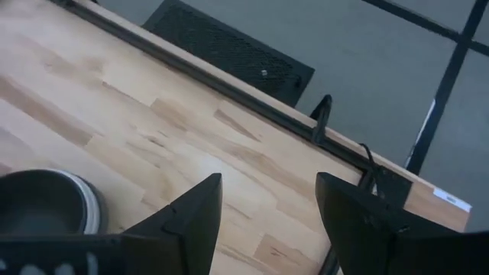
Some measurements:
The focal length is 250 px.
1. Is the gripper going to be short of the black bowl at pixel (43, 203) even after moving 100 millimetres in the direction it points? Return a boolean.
true
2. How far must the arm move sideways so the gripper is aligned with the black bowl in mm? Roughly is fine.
left 295
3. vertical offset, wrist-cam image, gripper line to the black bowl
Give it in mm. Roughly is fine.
down 150
